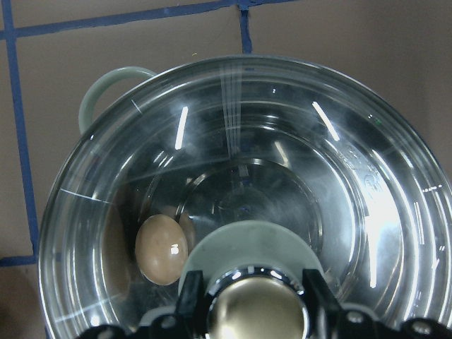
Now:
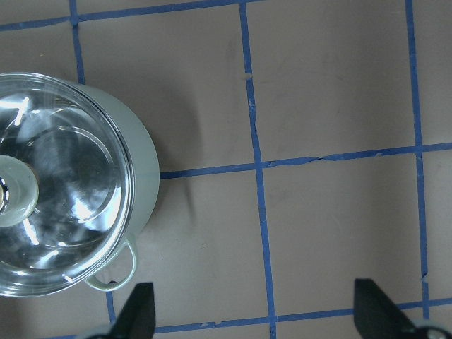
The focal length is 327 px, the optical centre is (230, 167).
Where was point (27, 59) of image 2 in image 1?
[173, 61]
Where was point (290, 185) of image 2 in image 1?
out of view
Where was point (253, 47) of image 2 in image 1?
out of view
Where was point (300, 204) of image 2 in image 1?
out of view
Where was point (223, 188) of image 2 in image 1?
out of view
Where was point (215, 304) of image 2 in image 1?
out of view
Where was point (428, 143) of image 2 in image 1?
out of view
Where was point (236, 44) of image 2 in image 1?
out of view
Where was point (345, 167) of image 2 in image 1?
out of view
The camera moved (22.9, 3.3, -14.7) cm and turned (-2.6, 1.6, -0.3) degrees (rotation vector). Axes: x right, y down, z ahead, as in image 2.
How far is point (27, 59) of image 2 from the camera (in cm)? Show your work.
In image 1: (173, 61)
Lens distortion: small
Corrected for the turn = (173, 61) rotated by (2.6, -1.6, 0.3) degrees = (163, 43)
Shift in x = 163 - 27 = 136 px
Pixels from centre = 163 - 230 = -67 px
Depth = (focal length × move right - pixels from centre × move ahead) / shift = (327 × 22.9 - (-67) × (-14.7)) / 136 = (7488.3 - 984.9) / 136 = 6503.4 / 136 = 47.8 cm
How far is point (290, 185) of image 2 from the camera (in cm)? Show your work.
In image 1: out of view, so can't triangulate
Depth ≈ 48.0 cm
